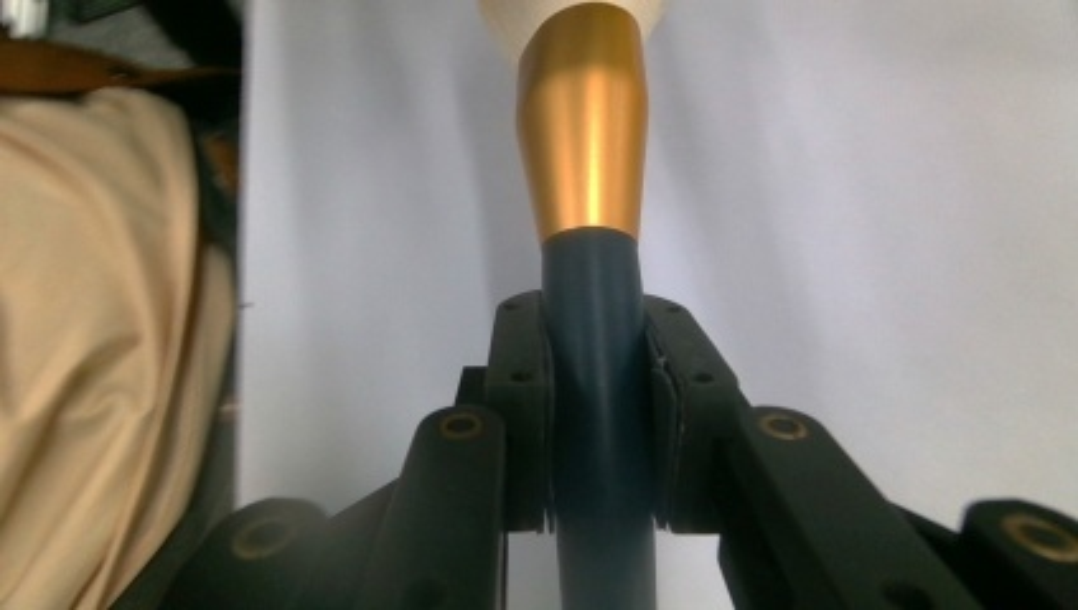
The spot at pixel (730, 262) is 0.0 centimetres above the table.
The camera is 17.6 centimetres above the table.
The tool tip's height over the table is 6.4 centimetres.
